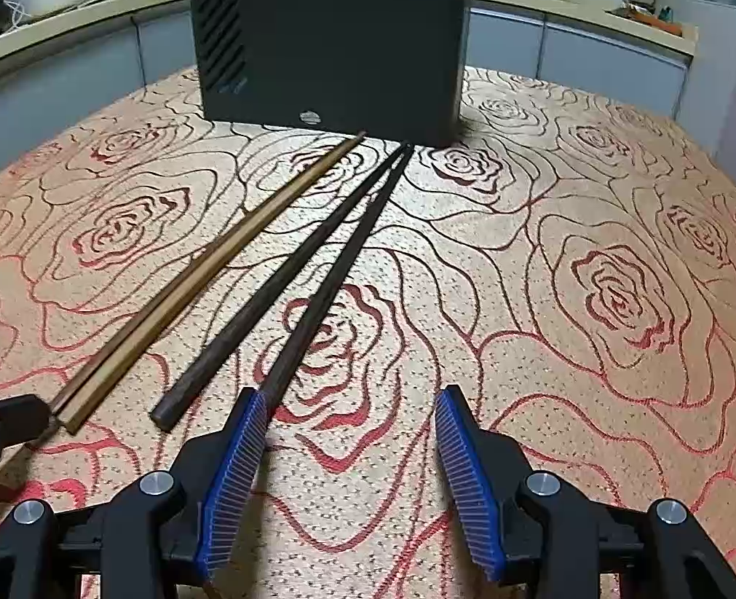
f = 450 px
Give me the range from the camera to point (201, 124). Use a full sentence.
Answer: The distance from the camera to point (201, 124) is 13.2 inches.
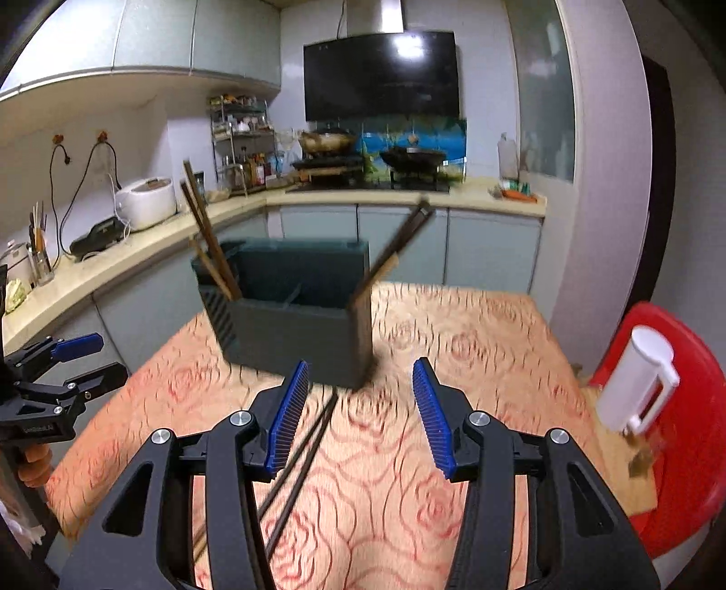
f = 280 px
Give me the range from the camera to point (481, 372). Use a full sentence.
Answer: The distance from the camera to point (481, 372) is 13.2 inches.
